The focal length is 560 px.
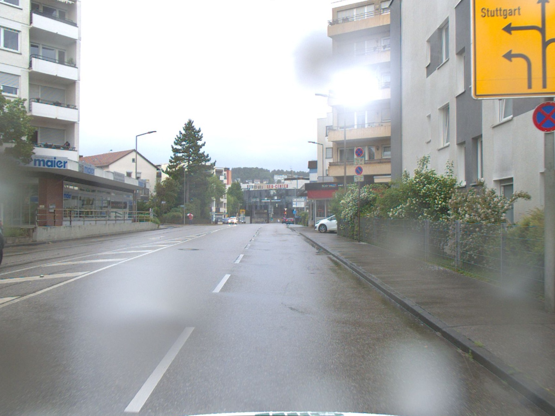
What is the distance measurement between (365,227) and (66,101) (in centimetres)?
2540

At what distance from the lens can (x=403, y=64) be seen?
8.10m

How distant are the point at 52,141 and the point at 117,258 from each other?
26422mm

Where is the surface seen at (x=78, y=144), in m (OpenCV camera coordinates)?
(-14.02, -4.29, 39.27)

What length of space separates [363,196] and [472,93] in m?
20.2

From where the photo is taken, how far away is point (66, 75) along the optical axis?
38015 mm

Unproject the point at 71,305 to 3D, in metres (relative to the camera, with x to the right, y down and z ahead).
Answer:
(-3.20, 1.44, 8.68)

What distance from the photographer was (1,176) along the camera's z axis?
100 ft

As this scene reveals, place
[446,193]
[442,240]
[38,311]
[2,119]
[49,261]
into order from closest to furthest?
[38,311] < [442,240] < [49,261] < [446,193] < [2,119]

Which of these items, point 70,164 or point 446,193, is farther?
point 70,164

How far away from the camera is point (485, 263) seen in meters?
12.6

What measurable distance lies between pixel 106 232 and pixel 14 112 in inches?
585

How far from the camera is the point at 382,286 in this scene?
11.2 meters

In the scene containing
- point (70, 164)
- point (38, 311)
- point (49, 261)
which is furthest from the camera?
point (70, 164)

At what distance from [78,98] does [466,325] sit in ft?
122

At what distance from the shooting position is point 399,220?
61.7 feet

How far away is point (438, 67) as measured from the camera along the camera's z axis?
314 inches

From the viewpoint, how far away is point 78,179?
37199 millimetres

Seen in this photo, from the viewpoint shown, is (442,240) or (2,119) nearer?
(442,240)

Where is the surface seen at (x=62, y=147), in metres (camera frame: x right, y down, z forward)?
(-15.40, -4.14, 39.83)

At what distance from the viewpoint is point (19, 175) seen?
101ft

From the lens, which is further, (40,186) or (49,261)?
(40,186)

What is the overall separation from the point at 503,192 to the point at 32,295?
10.1m
